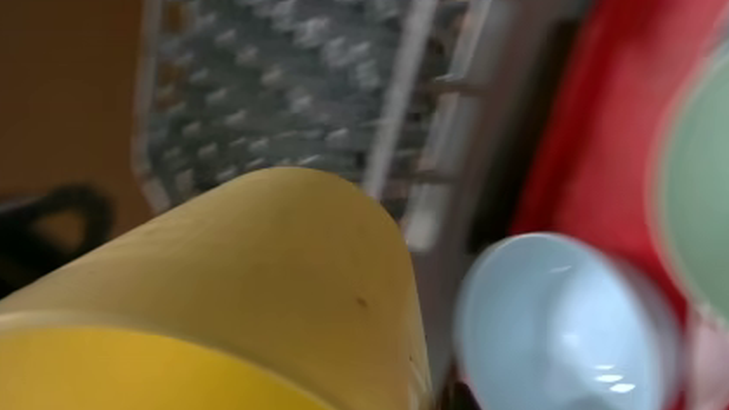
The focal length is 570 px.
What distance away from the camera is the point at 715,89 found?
193 millimetres

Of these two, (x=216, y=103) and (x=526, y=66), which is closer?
(x=526, y=66)

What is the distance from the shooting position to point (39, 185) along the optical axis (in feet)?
2.43

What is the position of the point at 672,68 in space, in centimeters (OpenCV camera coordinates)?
(14.6, -6.5, 25.1)

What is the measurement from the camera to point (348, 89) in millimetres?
449

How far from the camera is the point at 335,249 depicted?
0.10m

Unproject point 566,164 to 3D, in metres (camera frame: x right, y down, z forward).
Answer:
(0.112, -0.022, 0.299)

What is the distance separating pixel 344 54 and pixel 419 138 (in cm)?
18.1

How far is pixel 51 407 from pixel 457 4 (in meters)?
0.22

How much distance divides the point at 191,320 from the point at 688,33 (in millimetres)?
261

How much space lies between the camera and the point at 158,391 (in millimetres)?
125

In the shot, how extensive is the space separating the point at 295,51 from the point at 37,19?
0.37 meters

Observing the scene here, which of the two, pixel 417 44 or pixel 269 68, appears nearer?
pixel 417 44

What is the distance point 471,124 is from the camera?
0.30 m

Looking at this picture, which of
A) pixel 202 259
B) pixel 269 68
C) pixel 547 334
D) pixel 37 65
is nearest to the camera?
pixel 202 259

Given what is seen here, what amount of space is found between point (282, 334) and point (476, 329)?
0.26 metres

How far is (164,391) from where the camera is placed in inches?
4.94

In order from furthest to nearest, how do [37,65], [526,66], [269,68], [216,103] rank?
[37,65] > [216,103] > [269,68] > [526,66]

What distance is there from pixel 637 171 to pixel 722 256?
0.07 m

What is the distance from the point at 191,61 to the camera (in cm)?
65.4

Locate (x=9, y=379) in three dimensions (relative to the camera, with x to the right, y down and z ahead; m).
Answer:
(-0.057, 0.029, 0.099)

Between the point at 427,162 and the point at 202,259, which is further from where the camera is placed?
the point at 427,162

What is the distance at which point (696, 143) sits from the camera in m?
0.20
